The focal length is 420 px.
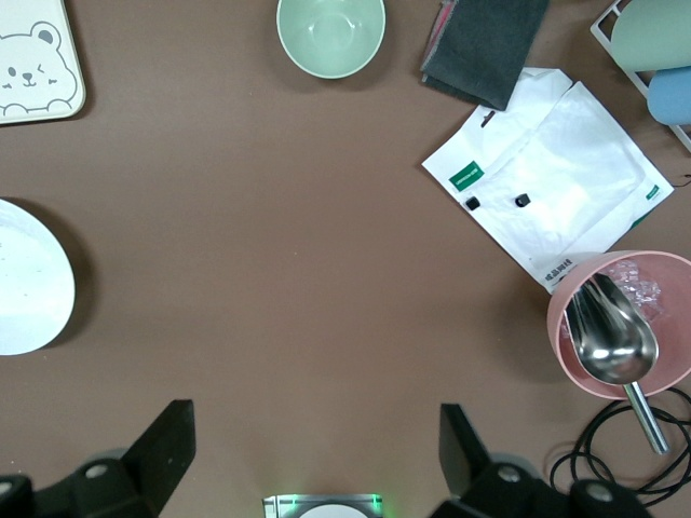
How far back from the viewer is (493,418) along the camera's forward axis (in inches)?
25.62

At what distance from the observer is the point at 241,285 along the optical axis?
59.2cm

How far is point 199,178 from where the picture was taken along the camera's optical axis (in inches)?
21.79

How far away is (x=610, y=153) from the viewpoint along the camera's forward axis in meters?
0.538

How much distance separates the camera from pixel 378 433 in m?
0.656

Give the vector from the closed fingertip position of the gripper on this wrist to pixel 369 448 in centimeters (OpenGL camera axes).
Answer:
(4.5, -24.0, -50.0)

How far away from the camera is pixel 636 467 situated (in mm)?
676

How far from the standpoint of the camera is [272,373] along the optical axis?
2.061 ft

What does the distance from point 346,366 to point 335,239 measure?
195mm

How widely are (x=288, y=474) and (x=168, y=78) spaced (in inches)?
24.07

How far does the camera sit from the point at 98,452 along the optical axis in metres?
0.664

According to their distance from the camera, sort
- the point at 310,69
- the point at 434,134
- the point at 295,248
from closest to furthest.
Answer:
the point at 310,69, the point at 434,134, the point at 295,248

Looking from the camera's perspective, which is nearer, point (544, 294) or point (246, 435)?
point (544, 294)

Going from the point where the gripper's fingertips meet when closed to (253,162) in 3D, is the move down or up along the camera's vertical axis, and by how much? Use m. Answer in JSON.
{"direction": "up", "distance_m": 0.189}

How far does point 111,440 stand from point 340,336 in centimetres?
40.8

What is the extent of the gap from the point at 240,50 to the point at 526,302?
512mm

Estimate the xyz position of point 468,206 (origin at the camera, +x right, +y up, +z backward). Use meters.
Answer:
(0.159, 0.072, -0.556)

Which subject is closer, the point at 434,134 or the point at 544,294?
the point at 434,134

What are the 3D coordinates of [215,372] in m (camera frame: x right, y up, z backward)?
(-0.200, -0.169, -0.627)

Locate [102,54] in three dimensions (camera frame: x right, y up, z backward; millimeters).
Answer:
(-306, 256, -514)

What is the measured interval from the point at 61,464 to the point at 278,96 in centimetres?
67.1

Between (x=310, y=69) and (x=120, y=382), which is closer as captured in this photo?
(x=310, y=69)

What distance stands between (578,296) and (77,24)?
0.714 m

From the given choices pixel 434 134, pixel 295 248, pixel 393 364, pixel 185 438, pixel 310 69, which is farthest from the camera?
pixel 393 364

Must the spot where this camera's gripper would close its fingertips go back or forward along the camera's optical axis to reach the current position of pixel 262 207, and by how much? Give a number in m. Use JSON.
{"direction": "forward", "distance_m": 0.400}

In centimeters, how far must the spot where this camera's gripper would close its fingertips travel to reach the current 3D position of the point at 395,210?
42.7

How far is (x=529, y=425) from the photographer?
2.148 feet
